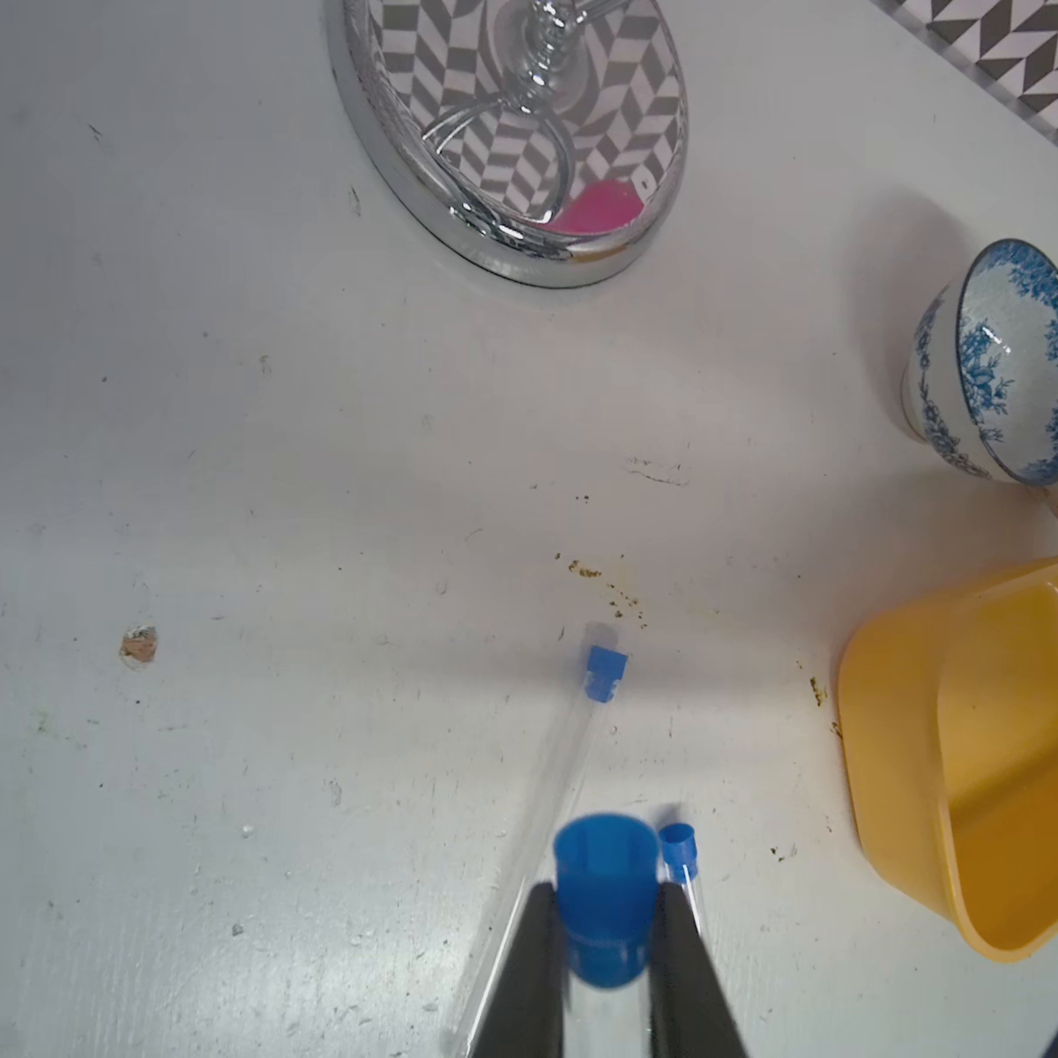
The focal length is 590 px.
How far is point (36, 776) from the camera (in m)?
0.181
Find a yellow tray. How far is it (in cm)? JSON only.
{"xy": [1017, 689], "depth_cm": 39.0}
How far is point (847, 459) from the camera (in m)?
0.341
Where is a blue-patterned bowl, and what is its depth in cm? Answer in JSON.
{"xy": [999, 387], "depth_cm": 36.6}
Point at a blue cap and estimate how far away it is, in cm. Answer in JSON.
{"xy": [606, 846], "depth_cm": 8.8}
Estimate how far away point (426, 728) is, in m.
0.232
